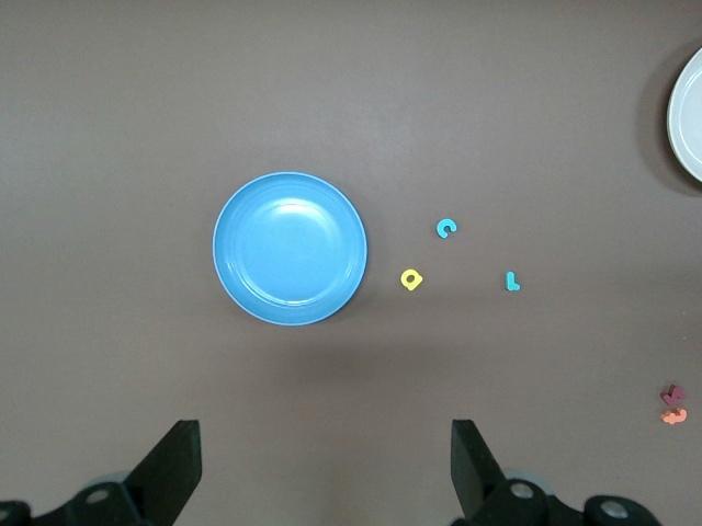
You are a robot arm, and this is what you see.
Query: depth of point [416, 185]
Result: around 54.9 cm
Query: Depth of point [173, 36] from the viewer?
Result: around 53.0 cm
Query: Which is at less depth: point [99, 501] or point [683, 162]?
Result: point [99, 501]
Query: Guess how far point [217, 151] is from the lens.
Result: around 55.0 cm
